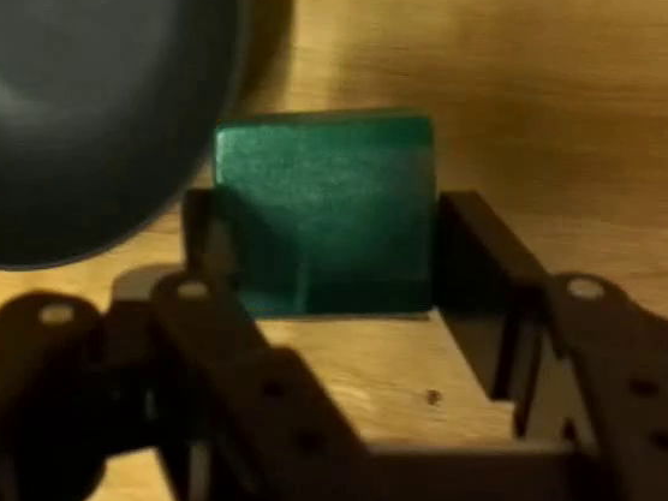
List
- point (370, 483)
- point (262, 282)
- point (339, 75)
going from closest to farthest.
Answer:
point (370, 483) → point (262, 282) → point (339, 75)

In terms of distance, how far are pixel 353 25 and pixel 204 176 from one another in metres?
0.078

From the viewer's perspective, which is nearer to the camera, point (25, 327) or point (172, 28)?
point (25, 327)

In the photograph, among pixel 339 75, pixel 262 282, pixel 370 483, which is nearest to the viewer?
pixel 370 483

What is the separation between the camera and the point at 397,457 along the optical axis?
0.319ft

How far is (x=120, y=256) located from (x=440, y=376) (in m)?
0.133

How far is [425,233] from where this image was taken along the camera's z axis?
168 mm

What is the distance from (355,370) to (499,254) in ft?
0.684

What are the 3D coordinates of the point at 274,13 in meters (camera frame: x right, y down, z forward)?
(-0.021, -0.085, 0.312)

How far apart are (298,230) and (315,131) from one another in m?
0.019

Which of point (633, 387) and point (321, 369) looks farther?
point (321, 369)

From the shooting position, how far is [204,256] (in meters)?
0.137

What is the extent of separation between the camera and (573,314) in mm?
127

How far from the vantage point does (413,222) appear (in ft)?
0.550

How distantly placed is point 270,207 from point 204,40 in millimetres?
152

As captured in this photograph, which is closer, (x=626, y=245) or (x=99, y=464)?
(x=99, y=464)

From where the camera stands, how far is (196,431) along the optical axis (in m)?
0.104

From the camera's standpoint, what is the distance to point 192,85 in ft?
0.986

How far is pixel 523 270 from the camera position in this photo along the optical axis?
14.2 cm

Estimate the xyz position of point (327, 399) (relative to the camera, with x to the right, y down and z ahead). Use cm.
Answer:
(-0.1, 1.6, 9.5)

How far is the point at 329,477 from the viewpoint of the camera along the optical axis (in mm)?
82

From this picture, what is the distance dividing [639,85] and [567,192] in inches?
1.60

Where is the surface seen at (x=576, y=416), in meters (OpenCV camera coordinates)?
(0.026, 0.018, 0.104)
